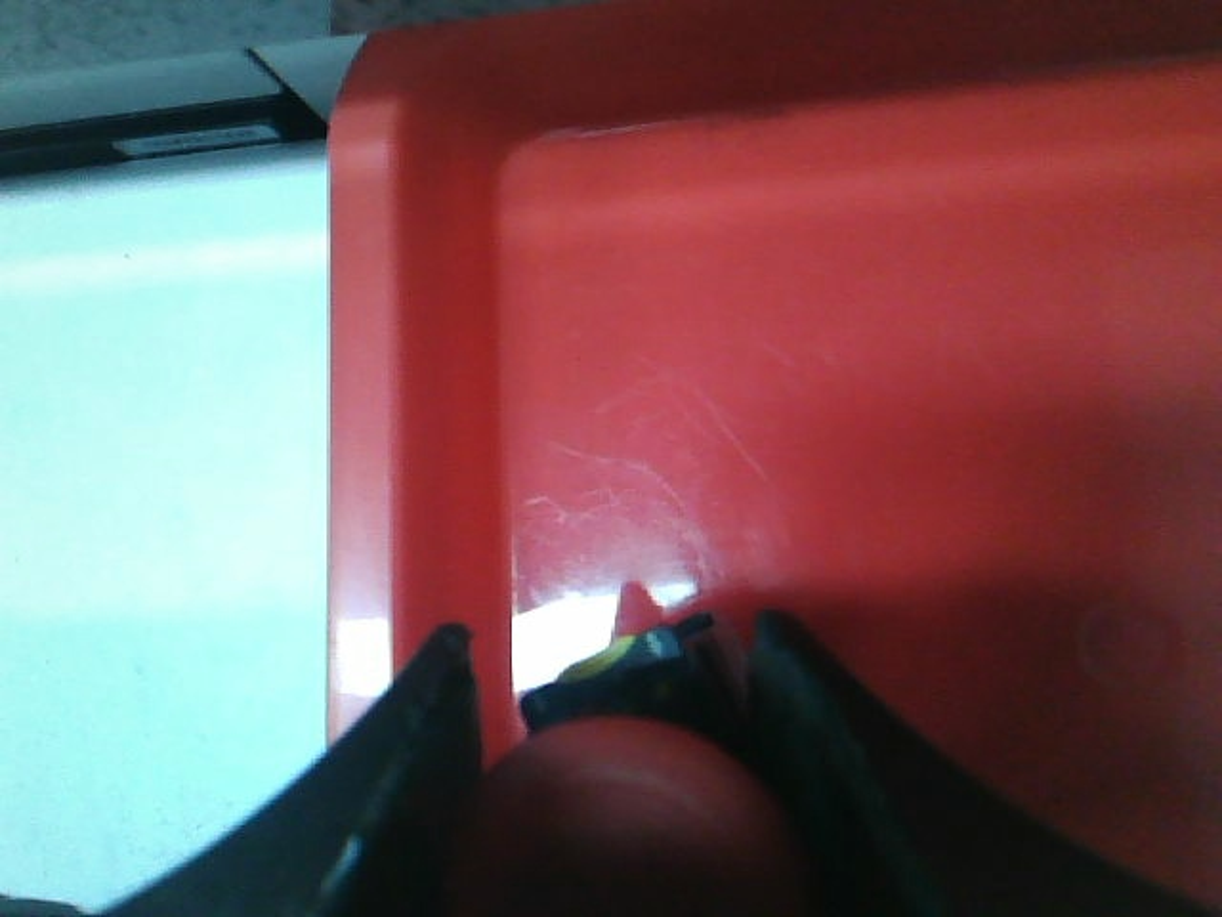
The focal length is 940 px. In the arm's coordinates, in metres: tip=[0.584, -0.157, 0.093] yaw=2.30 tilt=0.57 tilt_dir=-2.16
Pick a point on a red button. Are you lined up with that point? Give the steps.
Red button: at (642, 820)
Where the gripper would land: (628, 694)
Offset right in the image ≈ 0.005 m
Offset up in the image ≈ -0.009 m
Image right, in the arm's axes = (cos(yaw), sin(yaw)) = (cos(2.30), sin(2.30)) = (-0.666, 0.746)
Image up, in the arm's axes = (-sin(yaw), cos(yaw)) = (-0.746, -0.666)
Move = offset right × image right + offset up × image up = 0.005 × (-0.666, 0.746) + (-0.009) × (-0.746, -0.666) = (0.003, 0.010) m
Goal = tip + move = (0.584, -0.157) + (0.003, 0.010) = (0.587, -0.147) m
Length of the move = √(0.003² + 0.010²) = 0.010 m
Lined up (within 0.02 m)? 0.010 < 0.02, so yes
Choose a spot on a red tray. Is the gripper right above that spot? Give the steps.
Red tray: at (860, 384)
Where the gripper would land: (628, 694)
Offset right in the image ≈ 0.037 m
Offset up in the image ≈ 0.053 m
Image right, in the arm's axes = (cos(yaw), sin(yaw)) = (cos(2.30), sin(2.30)) = (-0.666, 0.746)
Image up, in the arm's axes = (-sin(yaw), cos(yaw)) = (-0.746, -0.666)
Move = offset right × image right + offset up × image up = 0.037 × (-0.666, 0.746) + 0.053 × (-0.746, -0.666) = (-0.064, -0.008) m
Goal = tip + move = (0.584, -0.157) + (-0.064, -0.008) = (0.520, -0.165) m
Length of the move = √((-0.064)² + (-0.008)²) = 0.064 m
Lined up (within 0.02 m)? 0.064 ≥ 0.02, so no
